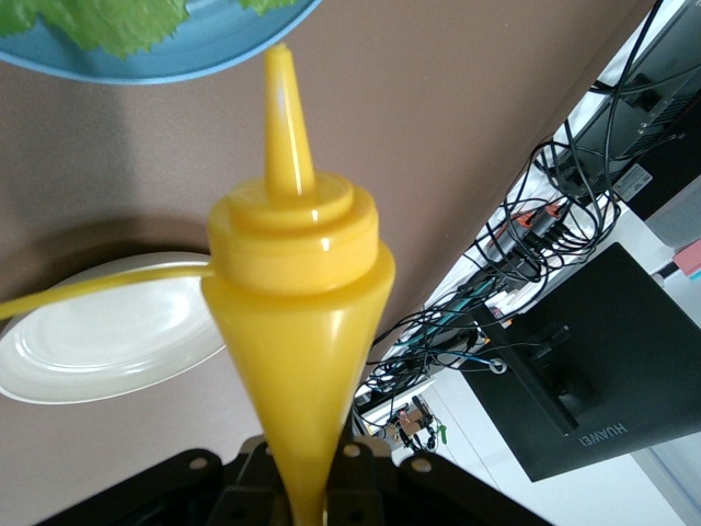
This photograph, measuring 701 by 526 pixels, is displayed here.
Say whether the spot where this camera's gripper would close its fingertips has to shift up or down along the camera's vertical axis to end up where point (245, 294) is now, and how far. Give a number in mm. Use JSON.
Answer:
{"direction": "up", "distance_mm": 54}

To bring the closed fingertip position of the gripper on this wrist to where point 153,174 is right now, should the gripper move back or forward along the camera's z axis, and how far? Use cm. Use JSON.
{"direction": "forward", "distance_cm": 9.6}

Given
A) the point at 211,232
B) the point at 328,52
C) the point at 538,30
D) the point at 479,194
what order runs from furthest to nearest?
the point at 479,194 > the point at 538,30 > the point at 328,52 > the point at 211,232

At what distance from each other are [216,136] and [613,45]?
0.408m

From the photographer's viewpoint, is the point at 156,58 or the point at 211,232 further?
the point at 156,58

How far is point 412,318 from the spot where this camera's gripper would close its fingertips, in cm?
69.3

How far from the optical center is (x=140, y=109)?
225 mm

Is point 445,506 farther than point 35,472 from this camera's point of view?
No

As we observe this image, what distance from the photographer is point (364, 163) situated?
14.41 inches

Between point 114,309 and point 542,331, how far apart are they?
2.510ft

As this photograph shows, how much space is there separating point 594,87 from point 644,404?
568 mm

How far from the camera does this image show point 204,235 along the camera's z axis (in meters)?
0.329

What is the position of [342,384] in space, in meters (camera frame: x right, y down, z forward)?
(-0.003, 0.028, 0.101)

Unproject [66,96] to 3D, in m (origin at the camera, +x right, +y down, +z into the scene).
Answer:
(-0.138, -0.081, 0.201)

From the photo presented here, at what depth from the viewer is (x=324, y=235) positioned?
0.287 ft

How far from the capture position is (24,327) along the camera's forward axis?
0.946ft

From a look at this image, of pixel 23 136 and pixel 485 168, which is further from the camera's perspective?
pixel 485 168

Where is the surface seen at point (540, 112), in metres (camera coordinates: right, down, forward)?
(0.204, -0.166, 0.459)

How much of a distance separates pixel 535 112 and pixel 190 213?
367mm

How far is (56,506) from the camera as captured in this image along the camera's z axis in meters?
0.642

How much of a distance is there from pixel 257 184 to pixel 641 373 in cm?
84.8

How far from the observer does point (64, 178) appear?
0.232m

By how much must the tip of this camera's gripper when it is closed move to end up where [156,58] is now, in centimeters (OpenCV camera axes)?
(-7.9, -15.3, 2.7)

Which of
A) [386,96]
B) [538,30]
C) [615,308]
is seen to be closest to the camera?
[386,96]

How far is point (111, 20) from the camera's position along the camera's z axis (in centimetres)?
16.7

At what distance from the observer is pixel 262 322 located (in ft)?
0.286

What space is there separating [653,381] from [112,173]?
850mm
